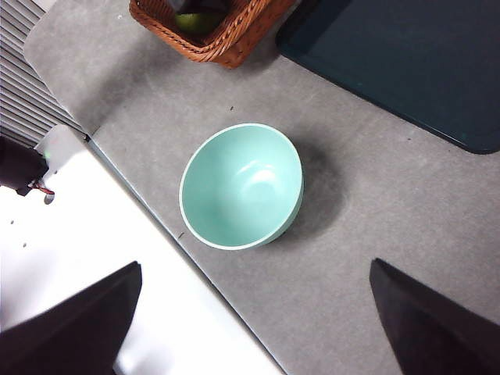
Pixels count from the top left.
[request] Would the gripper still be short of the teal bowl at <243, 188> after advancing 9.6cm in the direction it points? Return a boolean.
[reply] True
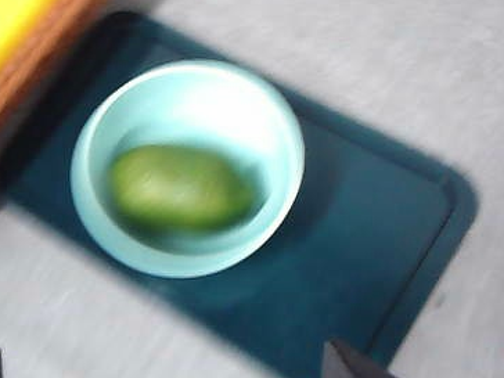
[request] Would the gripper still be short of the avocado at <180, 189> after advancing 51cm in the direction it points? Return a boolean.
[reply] False
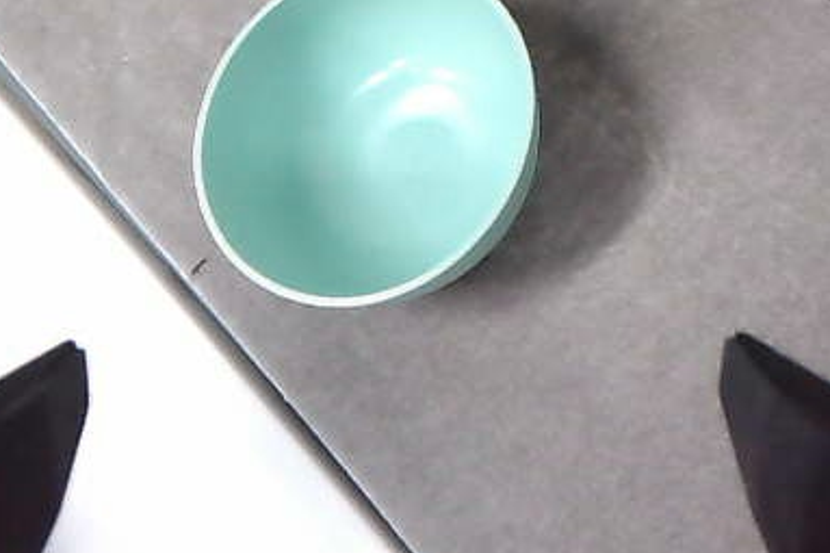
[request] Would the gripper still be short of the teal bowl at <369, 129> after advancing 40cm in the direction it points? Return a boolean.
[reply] False
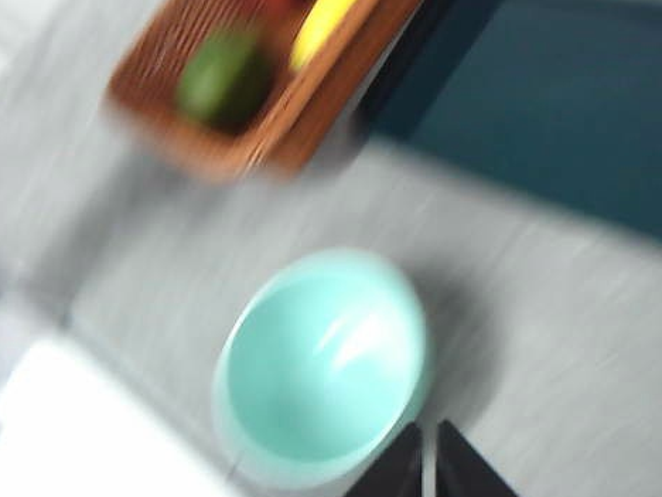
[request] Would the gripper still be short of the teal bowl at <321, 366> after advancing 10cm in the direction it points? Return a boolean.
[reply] True
